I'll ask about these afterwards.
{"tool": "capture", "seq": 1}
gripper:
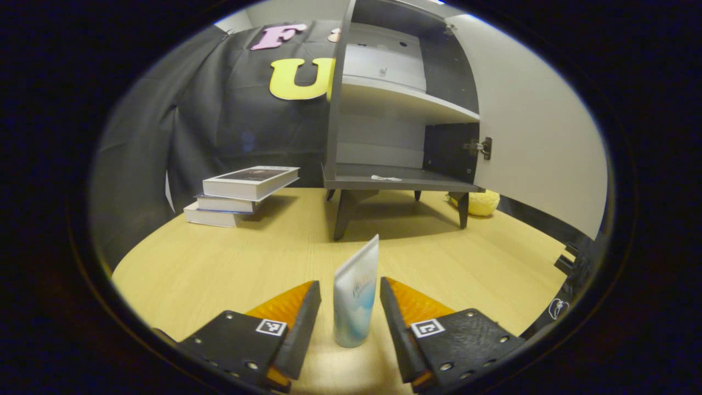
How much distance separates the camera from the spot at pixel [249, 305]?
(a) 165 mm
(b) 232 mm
a
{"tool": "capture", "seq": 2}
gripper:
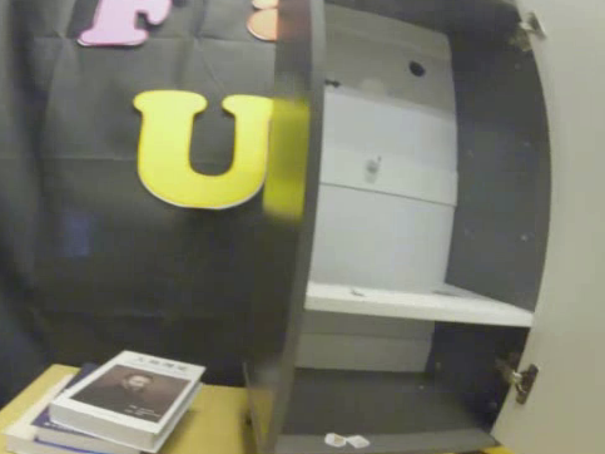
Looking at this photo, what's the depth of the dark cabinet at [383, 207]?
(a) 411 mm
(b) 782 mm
b
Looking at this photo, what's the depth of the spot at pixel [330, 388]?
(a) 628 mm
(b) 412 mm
a
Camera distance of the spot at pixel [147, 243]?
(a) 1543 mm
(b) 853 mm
b
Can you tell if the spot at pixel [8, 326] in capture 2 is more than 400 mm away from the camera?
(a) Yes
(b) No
a
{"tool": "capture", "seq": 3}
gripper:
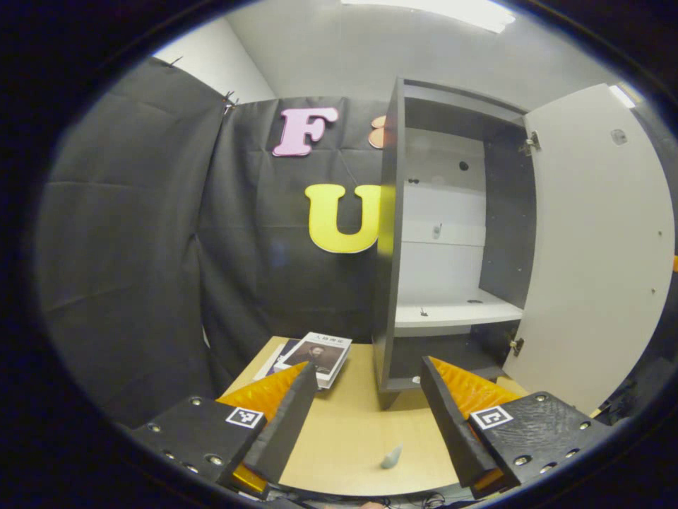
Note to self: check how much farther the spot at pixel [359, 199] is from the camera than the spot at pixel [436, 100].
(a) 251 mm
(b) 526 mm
b
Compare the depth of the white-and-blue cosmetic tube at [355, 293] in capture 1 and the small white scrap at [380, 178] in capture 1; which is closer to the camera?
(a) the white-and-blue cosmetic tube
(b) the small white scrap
a
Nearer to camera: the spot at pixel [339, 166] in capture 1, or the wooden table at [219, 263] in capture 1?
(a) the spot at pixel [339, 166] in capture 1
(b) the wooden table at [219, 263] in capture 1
b
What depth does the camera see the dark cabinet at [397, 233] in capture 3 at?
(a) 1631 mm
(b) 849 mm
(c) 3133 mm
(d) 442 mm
d
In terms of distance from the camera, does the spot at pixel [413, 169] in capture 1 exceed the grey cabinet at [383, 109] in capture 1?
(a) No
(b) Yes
b
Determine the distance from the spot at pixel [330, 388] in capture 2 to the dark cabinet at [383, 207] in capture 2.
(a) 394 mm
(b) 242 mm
a
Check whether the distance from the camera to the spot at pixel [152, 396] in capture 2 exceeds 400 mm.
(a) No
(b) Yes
b
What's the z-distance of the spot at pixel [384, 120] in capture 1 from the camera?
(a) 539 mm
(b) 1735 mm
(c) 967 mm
a
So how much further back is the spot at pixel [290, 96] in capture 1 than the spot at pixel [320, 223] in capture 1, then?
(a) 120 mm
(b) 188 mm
b
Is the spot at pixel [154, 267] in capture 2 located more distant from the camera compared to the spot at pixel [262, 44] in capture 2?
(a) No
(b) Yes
a
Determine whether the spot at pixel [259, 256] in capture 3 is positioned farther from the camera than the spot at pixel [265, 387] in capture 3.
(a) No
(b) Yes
b
